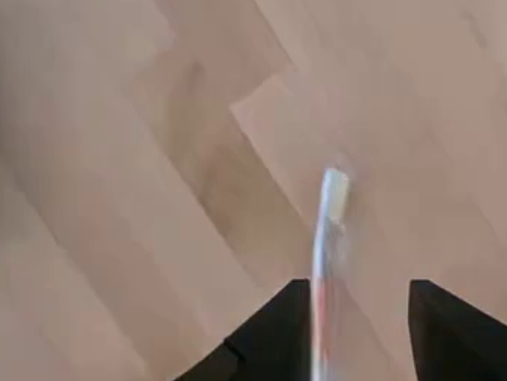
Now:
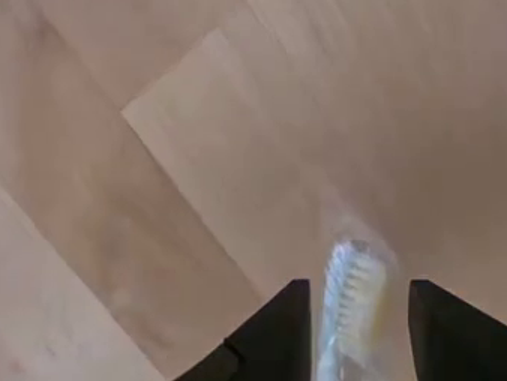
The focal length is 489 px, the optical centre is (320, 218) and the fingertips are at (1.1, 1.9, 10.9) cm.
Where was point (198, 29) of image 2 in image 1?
[269, 70]
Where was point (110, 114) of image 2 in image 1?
[223, 108]
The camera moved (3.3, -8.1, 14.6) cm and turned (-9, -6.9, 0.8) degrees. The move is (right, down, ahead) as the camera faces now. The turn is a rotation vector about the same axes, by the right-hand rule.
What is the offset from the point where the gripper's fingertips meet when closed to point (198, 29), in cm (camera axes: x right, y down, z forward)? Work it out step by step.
In image 1: (269, 70)
Lens distortion: small
Without the rotation = (269, 70) rotated by (9, 6.9, -0.8) degrees = (324, -17)
Disparity in x = 324 − 198 = 126 px
Pixels from centre = 324 − 320 = 4 px
Depth = (focal length × move right − pixels from centre × move ahead) / disparity = (489 × 3.3 − 4 × 14.6) / 126 = (1613.7 − 58.4) / 126 = 1555.3 / 126 = 12.3 cm
Right of the camera = (x − centre x) × depth / focal length = (198 − 320) × 12.3 / 489 = -3.1 cm
Down from the camera = (y − centre y) × depth / focal length = (29 − 218) × 12.3 / 489 = -4.8 cm
From the fingertips = (right, down, depth) − fingertips = (-3.1, -4.8, 12.3) − (1.1, 1.9, 10.9) = (-4.2, -6.7, 1.4) cm
Between the fingers? no
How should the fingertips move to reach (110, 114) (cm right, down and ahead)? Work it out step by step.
In image 1: (223, 108)
Lens distortion: small
Without the rotation = (223, 108) rotated by (9, 6.9, -0.8) degrees = (278, 27)
Disparity in x = 278 − 110 = 168 px
Pixels from centre = 278 − 320 = -42 px
Depth = (focal length × move right − pixels from centre × move ahead) / disparity = (489 × 3.3 − (-42) × 14.6) / 168 = (1613.7 − (-613.2)) / 168 = 2226.9 / 168 = 13.3 cm
Right of the camera = (x − centre x) × depth / focal length = (110 − 320) × 13.3 / 489 = -5.7 cm
Down from the camera = (y − centre y) × depth / focal length = (114 − 218) × 13.3 / 489 = -2.8 cm
From the fingertips = (right, down, depth) − fingertips = (-5.7, -2.8, 13.3) − (1.1, 1.9, 10.9) = (-6.8, -4.7, 2.4) cm
Between the fingers? no
